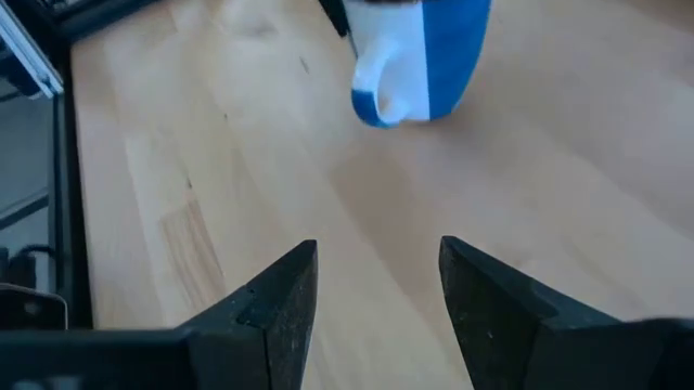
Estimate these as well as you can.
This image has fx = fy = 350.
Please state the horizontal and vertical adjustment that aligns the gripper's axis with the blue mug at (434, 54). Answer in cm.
Right: 3.8 cm, up: 6.0 cm
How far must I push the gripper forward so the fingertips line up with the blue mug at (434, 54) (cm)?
11.6 cm
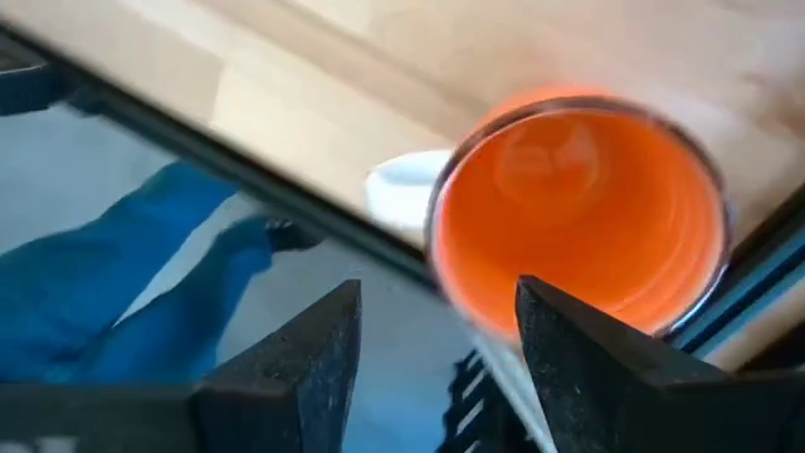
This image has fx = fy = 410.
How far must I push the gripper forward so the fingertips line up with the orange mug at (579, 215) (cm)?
10.0 cm
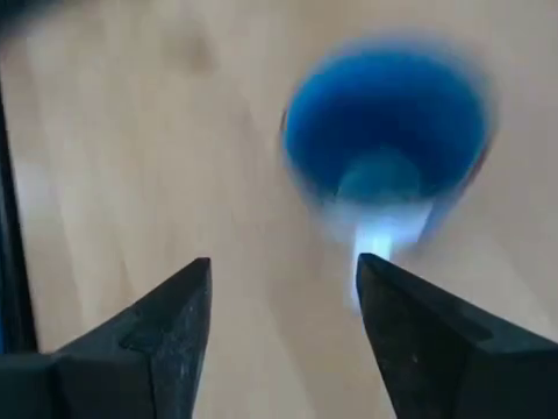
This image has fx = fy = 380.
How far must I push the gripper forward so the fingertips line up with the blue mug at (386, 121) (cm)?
11.0 cm
